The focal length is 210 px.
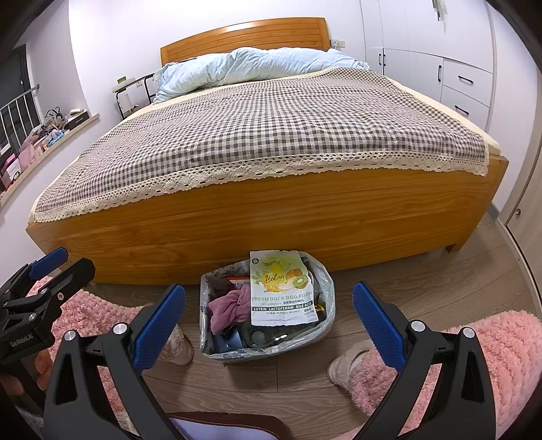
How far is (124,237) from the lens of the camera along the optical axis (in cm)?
43.0

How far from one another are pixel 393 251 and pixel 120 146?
82.3cm

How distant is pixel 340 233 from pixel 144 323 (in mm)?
425

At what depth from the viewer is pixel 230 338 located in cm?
38.1

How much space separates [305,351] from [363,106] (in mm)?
651

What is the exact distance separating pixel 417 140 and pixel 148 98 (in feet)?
7.39

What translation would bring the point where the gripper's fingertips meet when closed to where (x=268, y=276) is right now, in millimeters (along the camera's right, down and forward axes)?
(-3, 73, 301)

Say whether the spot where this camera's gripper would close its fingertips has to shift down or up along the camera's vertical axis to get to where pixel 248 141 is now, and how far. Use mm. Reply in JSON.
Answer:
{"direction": "up", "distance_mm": 168}

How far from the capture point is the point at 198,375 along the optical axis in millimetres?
446

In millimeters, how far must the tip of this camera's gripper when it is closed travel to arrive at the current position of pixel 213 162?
254

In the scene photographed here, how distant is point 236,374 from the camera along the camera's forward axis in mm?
448

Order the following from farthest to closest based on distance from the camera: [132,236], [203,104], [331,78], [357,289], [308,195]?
[331,78]
[203,104]
[132,236]
[308,195]
[357,289]

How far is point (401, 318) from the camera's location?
74 mm

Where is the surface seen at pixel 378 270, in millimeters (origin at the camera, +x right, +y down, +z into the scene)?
(356, 153, 605)

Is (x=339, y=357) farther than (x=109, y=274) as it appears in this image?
No

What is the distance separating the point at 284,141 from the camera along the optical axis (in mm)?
311

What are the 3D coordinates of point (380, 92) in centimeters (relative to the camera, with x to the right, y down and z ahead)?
(36.1, -42.8, 50.7)

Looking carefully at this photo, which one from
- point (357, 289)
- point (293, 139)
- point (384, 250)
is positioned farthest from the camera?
point (384, 250)

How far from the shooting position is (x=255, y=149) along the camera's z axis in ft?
1.02

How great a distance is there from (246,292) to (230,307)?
47mm

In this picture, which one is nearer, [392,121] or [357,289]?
[357,289]

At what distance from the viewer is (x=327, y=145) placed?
30.6cm

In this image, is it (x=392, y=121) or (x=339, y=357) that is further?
(x=339, y=357)

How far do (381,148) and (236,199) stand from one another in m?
0.27

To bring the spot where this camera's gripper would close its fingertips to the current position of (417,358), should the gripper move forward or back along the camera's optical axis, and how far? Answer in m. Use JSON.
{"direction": "back", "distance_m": 0.080}

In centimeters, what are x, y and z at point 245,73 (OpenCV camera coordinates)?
(-13.7, -84.3, 94.6)

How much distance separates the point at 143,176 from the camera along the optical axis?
337mm
